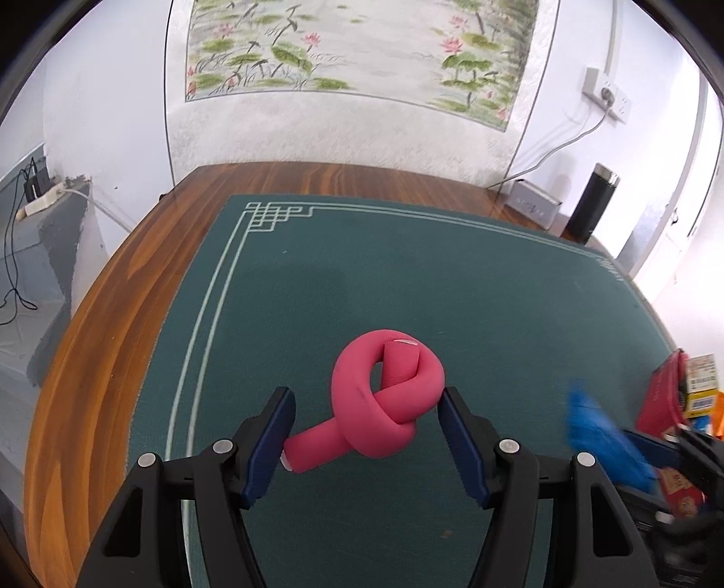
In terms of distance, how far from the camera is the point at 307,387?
0.545 ft

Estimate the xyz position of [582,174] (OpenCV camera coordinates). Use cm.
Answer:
(58.5, -38.9, 50.4)

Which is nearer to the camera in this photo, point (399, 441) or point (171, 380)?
point (399, 441)

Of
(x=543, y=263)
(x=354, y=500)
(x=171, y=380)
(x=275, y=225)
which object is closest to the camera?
(x=354, y=500)

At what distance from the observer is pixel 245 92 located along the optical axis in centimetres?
34.2

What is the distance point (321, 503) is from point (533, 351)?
8.29 inches

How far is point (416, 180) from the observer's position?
0.465 m

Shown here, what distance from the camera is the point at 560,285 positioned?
30.8 cm

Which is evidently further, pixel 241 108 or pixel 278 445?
pixel 241 108

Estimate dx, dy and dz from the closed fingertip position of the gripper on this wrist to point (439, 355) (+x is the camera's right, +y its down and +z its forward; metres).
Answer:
(0.054, -0.007, 0.069)

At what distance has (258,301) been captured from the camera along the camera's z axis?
0.207m

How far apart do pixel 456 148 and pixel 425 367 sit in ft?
1.782

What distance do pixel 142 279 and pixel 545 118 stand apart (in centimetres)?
77.3

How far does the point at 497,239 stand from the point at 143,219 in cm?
50.0

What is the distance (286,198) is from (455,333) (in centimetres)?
27.1

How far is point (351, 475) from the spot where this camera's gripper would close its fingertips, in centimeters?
5.1

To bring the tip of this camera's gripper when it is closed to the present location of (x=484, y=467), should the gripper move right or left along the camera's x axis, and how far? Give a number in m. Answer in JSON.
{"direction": "right", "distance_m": 0.035}

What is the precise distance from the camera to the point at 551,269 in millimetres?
333

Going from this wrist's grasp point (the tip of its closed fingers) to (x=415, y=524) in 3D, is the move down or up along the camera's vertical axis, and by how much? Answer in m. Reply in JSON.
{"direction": "down", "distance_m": 0.076}

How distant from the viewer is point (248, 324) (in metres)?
0.190

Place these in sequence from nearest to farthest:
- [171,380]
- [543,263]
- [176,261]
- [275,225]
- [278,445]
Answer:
[278,445]
[171,380]
[176,261]
[275,225]
[543,263]

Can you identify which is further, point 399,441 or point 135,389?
point 135,389

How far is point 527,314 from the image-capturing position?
0.251 m

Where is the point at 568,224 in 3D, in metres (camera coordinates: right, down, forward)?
(0.481, -0.223, 0.503)

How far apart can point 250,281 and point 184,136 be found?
0.438 m

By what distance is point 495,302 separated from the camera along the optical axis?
0.835ft

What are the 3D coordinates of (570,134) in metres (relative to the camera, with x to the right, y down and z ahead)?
(0.501, -0.450, 0.424)
